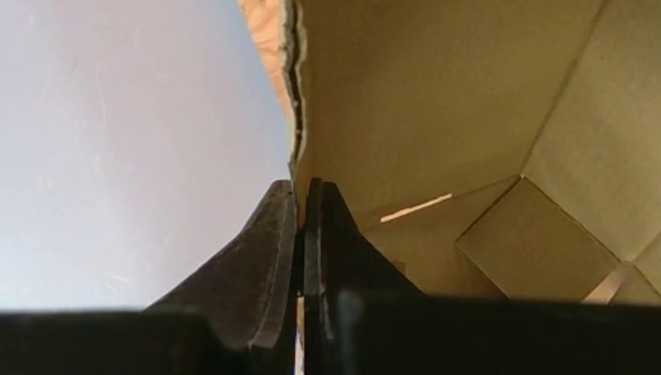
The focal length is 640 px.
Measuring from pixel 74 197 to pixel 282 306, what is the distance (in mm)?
685

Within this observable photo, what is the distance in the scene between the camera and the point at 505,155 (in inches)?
9.41

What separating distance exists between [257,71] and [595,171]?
557 mm

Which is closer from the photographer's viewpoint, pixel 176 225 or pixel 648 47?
pixel 648 47

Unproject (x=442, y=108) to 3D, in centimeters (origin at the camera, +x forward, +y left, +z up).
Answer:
(18.7, -3.2, 2.3)

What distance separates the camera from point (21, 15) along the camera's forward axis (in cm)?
67.2

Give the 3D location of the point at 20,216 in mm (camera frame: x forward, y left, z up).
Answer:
(693, 340, -32)

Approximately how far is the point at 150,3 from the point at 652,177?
620mm

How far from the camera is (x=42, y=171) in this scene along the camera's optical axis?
2.277 feet

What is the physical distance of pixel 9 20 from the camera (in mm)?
670

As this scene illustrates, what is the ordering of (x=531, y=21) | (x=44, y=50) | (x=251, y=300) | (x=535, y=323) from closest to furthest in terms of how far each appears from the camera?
(x=535, y=323)
(x=251, y=300)
(x=531, y=21)
(x=44, y=50)

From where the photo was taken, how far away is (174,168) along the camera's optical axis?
0.729 metres

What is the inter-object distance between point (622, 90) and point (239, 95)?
1.900 feet

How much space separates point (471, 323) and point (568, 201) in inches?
9.11

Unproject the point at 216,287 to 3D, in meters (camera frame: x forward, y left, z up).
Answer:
(0.086, 0.015, -0.013)

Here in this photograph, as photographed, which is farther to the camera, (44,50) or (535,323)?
(44,50)

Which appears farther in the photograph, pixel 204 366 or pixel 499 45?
pixel 499 45

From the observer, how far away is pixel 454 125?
19.9 centimetres

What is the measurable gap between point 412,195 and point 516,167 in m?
0.053

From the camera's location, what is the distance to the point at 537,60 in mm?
193

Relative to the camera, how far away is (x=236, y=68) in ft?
2.410

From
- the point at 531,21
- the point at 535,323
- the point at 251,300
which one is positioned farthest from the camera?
the point at 531,21

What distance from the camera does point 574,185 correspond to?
0.800ft
